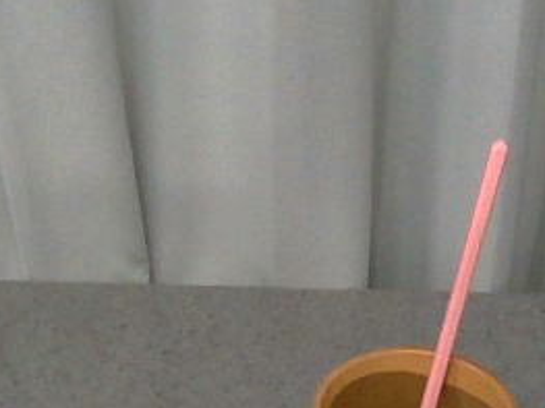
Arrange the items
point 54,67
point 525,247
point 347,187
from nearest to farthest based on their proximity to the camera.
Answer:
point 54,67, point 347,187, point 525,247

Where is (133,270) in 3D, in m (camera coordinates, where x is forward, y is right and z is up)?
(0.653, -0.108, -0.053)

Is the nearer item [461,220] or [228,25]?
[228,25]

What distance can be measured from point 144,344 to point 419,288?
232 mm

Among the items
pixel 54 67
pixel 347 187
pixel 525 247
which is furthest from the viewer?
pixel 525 247

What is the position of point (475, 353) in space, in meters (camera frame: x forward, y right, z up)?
(0.564, 0.142, -0.104)

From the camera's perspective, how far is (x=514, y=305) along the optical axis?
0.615 meters

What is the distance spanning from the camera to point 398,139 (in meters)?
0.622

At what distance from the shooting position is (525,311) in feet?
1.989

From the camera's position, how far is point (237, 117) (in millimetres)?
595

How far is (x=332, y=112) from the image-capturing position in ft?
1.889

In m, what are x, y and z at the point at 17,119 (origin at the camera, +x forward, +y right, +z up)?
(0.583, -0.175, 0.058)

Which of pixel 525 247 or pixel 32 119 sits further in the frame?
pixel 525 247

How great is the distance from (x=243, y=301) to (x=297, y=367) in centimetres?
8.9

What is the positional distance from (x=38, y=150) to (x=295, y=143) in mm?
182

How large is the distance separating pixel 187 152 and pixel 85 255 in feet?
0.377

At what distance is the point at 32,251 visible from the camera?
645mm

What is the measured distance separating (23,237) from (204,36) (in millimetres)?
209

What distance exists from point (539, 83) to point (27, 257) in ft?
1.334

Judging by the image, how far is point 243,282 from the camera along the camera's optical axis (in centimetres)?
65.4

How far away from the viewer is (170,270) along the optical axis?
0.670 m

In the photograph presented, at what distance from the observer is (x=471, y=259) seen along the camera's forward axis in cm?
34.3

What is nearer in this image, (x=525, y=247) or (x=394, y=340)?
(x=394, y=340)
